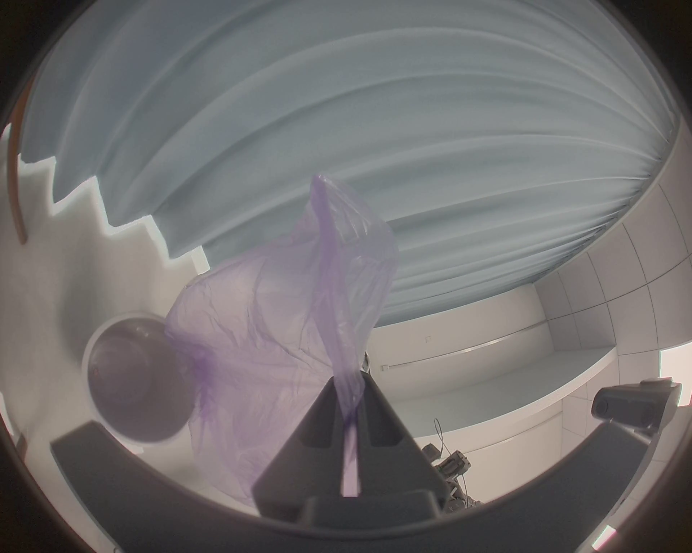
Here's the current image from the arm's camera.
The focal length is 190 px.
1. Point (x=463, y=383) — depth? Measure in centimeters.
The camera is 183.4 centimeters from point (x=463, y=383).
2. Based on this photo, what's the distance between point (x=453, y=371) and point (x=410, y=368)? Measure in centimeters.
It's about 54.4 centimeters.
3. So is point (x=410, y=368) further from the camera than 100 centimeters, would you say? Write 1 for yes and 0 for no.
1
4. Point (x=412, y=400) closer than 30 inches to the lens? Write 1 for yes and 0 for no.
0
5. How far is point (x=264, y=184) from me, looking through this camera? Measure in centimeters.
Looks like 32.4 centimeters.
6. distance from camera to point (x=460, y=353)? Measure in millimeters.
1958 millimeters.
